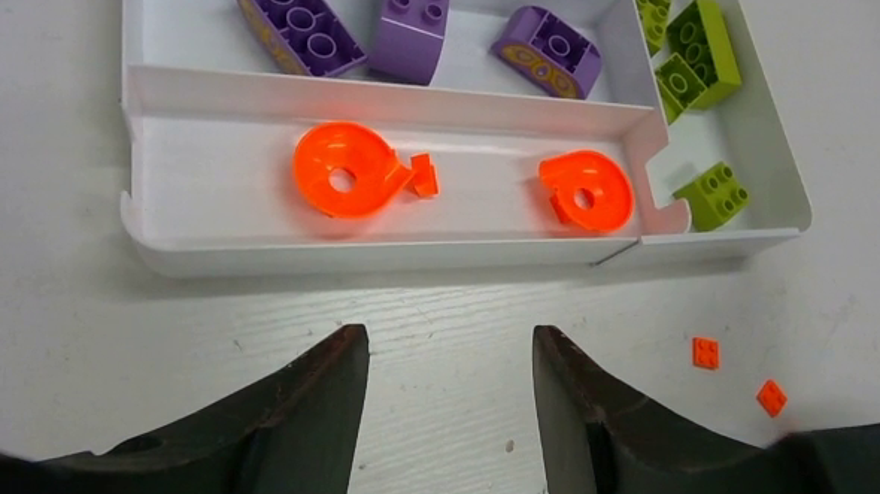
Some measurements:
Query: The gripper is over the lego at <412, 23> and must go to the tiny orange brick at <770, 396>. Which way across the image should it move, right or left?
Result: right
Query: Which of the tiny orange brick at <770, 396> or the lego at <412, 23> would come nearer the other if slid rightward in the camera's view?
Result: the lego
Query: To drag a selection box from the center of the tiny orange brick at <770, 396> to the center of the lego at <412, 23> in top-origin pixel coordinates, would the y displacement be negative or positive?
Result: negative
